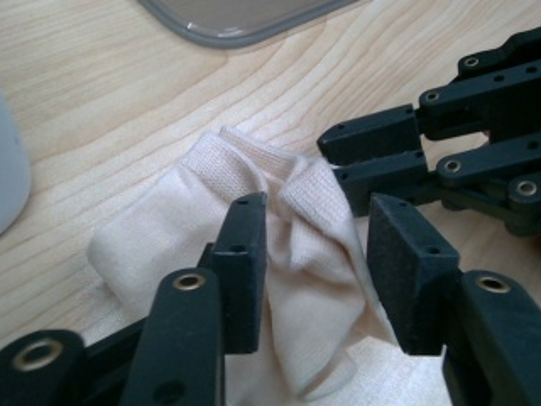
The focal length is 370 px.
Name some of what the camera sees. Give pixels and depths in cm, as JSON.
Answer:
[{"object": "sock", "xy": [310, 249], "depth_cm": 9.8}]

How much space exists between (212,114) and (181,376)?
14.7cm

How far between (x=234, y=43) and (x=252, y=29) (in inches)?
0.71

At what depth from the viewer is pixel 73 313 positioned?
122 millimetres

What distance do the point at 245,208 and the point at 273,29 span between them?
16.8 centimetres

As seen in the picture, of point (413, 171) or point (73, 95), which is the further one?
point (73, 95)

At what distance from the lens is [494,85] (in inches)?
5.02

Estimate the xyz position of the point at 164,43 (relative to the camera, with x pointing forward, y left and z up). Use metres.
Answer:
(0.196, 0.056, 0.085)

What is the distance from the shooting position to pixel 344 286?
3.93 inches

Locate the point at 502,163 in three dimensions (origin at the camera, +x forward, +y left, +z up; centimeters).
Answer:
(10.9, -7.1, 1.2)

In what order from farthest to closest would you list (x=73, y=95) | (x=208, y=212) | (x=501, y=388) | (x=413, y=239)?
(x=73, y=95), (x=208, y=212), (x=413, y=239), (x=501, y=388)

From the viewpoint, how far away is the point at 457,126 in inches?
5.49

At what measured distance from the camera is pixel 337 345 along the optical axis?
9.7 cm

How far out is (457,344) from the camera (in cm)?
6.5

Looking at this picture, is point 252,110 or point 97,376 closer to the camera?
point 97,376

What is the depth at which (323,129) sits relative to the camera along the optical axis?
189 millimetres

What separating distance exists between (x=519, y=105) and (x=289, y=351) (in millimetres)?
117

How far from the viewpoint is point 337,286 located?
0.10 metres
